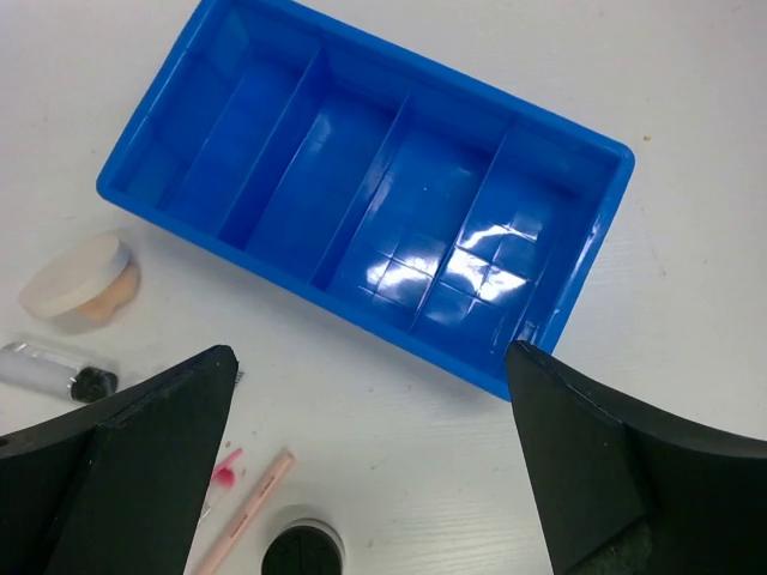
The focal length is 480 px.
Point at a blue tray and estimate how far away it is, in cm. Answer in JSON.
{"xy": [429, 206], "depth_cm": 41.3}
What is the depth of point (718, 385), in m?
0.388
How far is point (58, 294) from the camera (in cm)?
35.6
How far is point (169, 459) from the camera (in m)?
0.105
